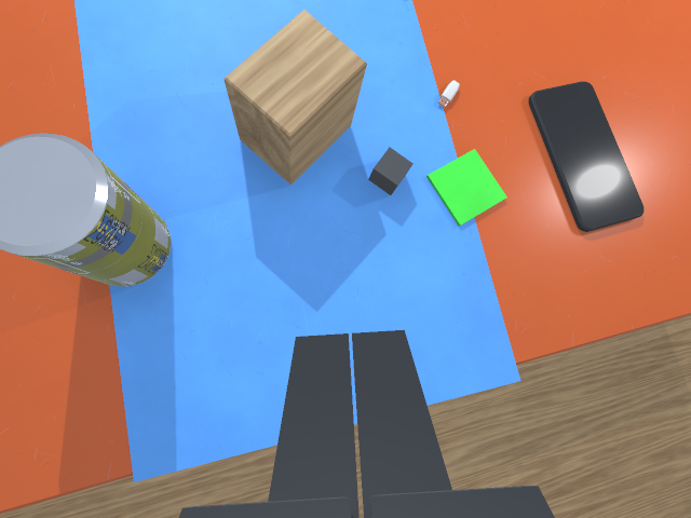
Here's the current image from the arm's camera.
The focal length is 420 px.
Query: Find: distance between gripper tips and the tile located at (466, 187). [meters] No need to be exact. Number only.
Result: 0.30
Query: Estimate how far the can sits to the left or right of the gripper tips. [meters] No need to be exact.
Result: left: 0.13
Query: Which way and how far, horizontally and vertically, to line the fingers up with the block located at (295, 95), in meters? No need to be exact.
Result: left: 0.03, up: 0.06
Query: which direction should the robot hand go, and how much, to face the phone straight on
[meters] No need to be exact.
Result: right: 0.23, up: 0.01
